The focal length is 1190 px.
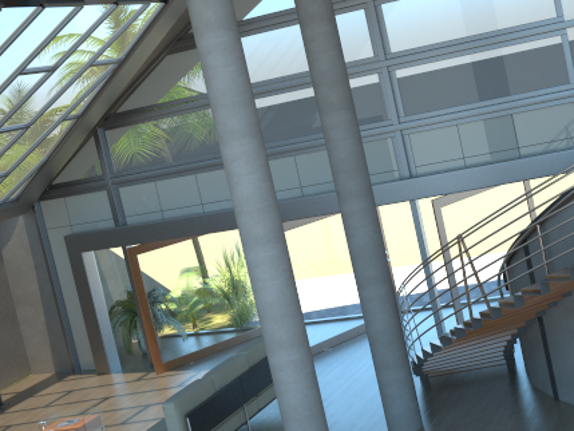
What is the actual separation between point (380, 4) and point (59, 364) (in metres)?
8.44

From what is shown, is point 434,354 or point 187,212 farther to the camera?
point 187,212

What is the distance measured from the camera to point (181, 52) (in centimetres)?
1742

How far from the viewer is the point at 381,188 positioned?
16053mm

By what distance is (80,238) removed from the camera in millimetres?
18824

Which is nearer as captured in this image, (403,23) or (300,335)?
(300,335)

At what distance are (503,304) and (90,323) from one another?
9.95 m

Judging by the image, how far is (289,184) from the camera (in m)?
17.0

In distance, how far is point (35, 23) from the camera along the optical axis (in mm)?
13473

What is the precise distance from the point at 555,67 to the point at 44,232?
8934mm

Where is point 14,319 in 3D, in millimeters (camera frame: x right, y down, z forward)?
(-4528, 1726, 20337)

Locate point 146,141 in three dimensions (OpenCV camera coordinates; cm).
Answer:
(-209, -112, 1806)

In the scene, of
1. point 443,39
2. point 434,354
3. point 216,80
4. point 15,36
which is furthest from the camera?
point 443,39

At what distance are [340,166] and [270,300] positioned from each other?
247cm

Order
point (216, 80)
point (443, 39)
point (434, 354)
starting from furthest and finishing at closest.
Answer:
point (443, 39)
point (434, 354)
point (216, 80)

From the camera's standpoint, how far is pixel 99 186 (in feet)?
61.3

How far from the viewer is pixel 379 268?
12.3 metres

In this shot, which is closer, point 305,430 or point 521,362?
point 305,430

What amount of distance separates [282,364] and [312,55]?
3.48 meters

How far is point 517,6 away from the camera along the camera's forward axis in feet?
49.9

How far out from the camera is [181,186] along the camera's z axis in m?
17.9

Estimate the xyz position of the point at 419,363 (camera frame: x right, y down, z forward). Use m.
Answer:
(1.42, 1.59, 12.70)

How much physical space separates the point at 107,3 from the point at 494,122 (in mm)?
5196
